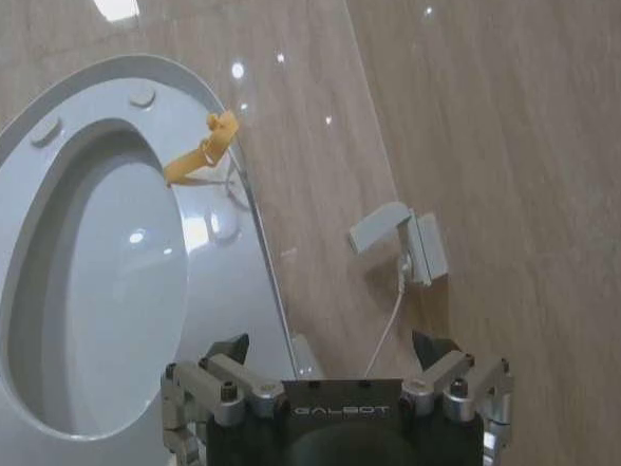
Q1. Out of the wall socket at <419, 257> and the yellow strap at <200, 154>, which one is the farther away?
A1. The wall socket

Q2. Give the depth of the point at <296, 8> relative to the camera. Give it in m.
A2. About 0.835 metres

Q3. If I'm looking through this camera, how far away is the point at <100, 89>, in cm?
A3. About 50.1 centimetres

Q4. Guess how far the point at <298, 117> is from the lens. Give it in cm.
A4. About 79.7 centimetres

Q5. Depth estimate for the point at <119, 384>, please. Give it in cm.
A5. About 40.7 centimetres

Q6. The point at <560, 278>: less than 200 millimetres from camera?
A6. Nope

